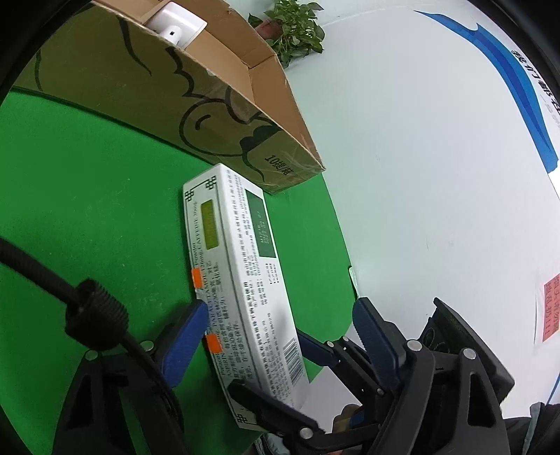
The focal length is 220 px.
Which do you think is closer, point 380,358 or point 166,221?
point 380,358

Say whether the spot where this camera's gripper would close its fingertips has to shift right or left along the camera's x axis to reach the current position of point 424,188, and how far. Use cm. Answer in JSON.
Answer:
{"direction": "right", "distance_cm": 48.4}

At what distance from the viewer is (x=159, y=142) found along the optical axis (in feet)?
0.38

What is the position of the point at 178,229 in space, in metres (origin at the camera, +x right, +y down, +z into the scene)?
(-0.059, -0.007, 0.117)

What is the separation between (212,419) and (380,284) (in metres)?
0.68

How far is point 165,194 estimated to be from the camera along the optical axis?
0.11 meters

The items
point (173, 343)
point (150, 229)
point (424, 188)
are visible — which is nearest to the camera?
point (173, 343)

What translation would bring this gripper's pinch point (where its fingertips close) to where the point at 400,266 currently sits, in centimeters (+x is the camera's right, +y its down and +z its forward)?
(39.4, 4.8, 49.6)

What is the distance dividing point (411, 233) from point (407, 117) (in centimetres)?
45.5

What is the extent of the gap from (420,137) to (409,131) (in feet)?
0.16

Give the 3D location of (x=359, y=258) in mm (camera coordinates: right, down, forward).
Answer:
(268, 57, 690)

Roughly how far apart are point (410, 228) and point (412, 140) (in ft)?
1.07

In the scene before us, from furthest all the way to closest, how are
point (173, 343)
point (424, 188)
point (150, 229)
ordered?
1. point (424, 188)
2. point (150, 229)
3. point (173, 343)

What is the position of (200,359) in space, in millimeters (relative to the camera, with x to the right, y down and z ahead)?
(-44, 66, 102)

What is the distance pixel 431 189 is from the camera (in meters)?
0.58

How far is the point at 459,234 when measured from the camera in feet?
1.74

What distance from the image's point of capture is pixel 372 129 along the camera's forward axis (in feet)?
2.26

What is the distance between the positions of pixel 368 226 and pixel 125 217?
70.3cm

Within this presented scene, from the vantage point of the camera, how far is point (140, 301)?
0.276 feet

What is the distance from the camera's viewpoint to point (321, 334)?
0.824 feet

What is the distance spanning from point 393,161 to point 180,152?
0.73m

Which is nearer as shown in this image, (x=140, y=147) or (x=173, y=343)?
(x=173, y=343)

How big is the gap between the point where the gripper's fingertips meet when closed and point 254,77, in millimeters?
381

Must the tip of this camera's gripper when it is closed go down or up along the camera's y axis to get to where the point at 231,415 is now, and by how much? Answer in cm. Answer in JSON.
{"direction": "down", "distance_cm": 7.4}

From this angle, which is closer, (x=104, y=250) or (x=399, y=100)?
(x=104, y=250)

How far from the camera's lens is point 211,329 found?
0.11 meters

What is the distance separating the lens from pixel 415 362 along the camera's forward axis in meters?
0.06
